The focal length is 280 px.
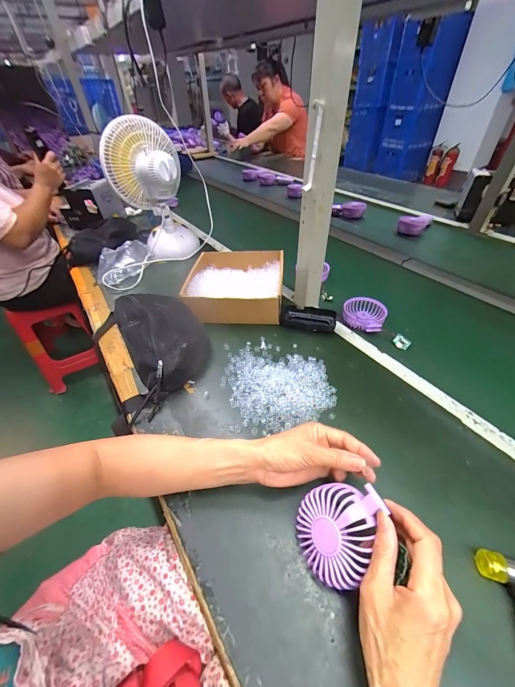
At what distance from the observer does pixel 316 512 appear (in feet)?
0.959

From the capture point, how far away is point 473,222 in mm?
962

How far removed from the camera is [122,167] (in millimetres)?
752

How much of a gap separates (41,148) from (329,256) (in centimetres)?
100.8

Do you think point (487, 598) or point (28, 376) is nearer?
point (487, 598)

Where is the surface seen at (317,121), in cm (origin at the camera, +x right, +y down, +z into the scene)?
(8.9, -32.9, 41.8)

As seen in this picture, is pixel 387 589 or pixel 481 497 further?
pixel 481 497

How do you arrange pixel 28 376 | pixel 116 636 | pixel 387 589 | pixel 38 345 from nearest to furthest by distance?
pixel 387 589
pixel 116 636
pixel 38 345
pixel 28 376

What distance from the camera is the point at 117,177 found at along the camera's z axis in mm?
739

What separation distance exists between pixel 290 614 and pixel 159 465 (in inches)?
7.97

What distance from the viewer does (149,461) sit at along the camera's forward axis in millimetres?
341

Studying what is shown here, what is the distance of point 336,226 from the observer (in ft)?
3.344

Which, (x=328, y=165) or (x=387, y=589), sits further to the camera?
(x=328, y=165)

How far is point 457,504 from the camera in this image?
33.5 cm

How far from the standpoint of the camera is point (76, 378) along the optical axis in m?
1.349

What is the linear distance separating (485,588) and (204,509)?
307mm

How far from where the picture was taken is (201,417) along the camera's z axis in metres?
0.439

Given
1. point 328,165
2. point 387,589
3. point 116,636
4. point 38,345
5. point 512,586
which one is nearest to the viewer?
point 387,589

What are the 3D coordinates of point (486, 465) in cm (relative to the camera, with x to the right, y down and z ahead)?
(29.3, 15.6, 36.1)

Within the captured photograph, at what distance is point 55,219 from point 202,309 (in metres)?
0.971

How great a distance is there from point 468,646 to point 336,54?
0.690 metres

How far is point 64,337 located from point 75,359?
450mm

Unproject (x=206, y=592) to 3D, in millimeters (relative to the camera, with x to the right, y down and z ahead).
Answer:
(-53, 259, 293)
